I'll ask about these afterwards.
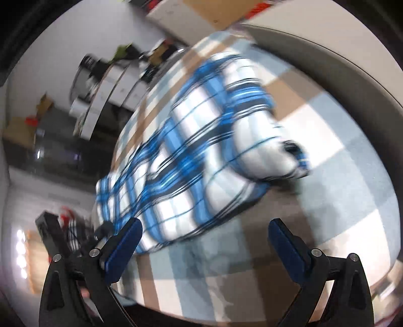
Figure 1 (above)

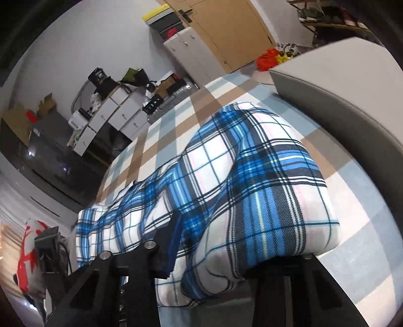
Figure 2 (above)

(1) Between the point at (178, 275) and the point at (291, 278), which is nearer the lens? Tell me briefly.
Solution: Pretty sure it's the point at (291, 278).
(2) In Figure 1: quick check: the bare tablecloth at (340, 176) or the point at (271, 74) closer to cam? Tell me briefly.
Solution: The bare tablecloth at (340, 176), it seems.
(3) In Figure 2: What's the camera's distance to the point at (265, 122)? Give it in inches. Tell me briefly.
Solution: It's about 5.4 inches away.
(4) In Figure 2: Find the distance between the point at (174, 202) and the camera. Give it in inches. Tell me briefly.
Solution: It's about 6.0 inches away.
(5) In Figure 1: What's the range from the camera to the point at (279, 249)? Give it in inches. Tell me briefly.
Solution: The camera is 3.7 inches from the point at (279, 249).
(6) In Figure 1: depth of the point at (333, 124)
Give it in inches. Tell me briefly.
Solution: It's about 4.2 inches away.
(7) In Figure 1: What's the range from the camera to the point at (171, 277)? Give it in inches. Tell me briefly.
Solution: About 7.4 inches from the camera.
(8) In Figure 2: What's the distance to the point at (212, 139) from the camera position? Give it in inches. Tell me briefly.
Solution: The depth is 6.5 inches.
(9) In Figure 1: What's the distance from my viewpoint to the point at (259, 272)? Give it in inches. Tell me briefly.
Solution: Depth: 4.6 inches.
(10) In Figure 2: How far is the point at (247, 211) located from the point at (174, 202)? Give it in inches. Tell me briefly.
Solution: Approximately 3.3 inches.
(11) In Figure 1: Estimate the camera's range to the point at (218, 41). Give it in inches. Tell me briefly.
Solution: Somewhere near 11.7 inches.
